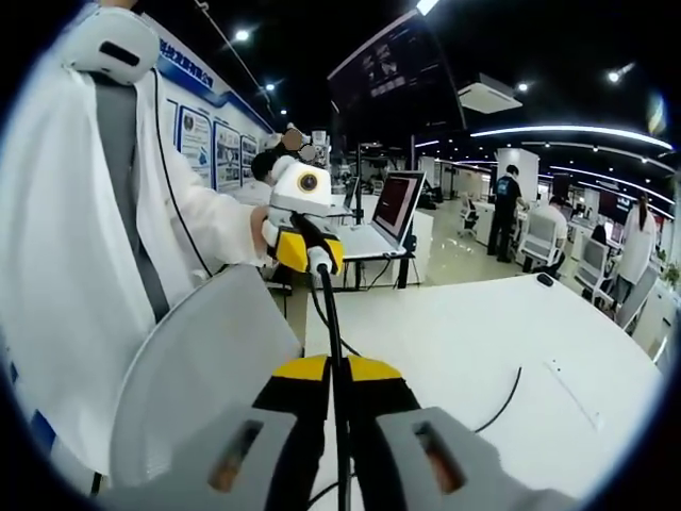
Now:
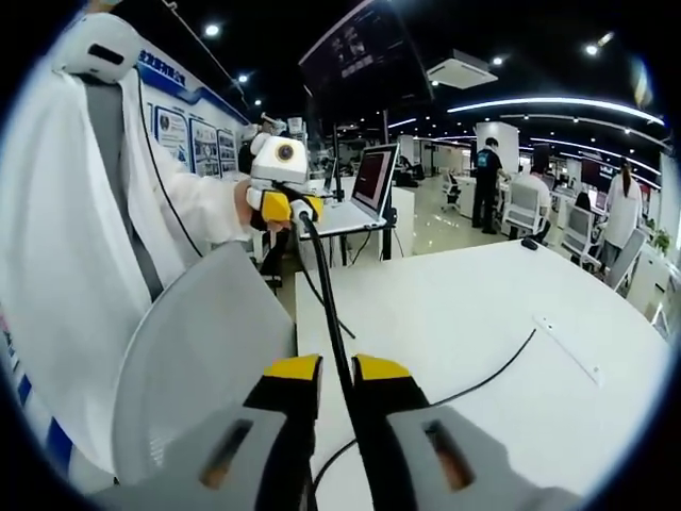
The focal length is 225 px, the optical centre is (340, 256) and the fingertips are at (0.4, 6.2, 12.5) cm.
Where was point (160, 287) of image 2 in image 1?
[165, 304]
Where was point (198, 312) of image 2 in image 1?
[205, 335]
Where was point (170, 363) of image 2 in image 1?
[173, 385]
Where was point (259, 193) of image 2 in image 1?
[275, 230]
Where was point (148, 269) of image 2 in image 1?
[153, 285]
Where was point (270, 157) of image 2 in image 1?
[292, 185]
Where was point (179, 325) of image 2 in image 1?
[184, 347]
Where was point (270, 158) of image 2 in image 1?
[292, 187]
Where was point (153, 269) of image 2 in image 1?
[159, 286]
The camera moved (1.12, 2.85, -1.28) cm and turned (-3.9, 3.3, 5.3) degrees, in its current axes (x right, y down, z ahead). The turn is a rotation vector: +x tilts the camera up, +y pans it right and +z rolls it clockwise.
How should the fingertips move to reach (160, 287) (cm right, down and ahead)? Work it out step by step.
Match in image 1: (165, 304)
Lens distortion: too large to triangulate
Depth by eye ~ 22.3 cm
Right of the camera ~ -23.7 cm
Down from the camera ~ 4.1 cm
Offset = (right, down, depth) - fingertips = (-23.7, 4.1, 22.3) - (0.4, 6.2, 12.5) = (-24.1, -2.1, 9.8) cm
Would the fingertips close on that exact spot? no
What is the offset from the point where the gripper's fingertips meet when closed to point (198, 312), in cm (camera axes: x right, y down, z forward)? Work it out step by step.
Match in image 1: (205, 335)
Lens distortion: too large to triangulate
Depth by eye ~ 25.8 cm
Right of the camera ~ -19.5 cm
Down from the camera ~ 7.6 cm
Offset = (right, down, depth) - fingertips = (-19.5, 7.6, 25.8) - (0.4, 6.2, 12.5) = (-19.9, 1.4, 13.3) cm
Would the fingertips close on that exact spot? no
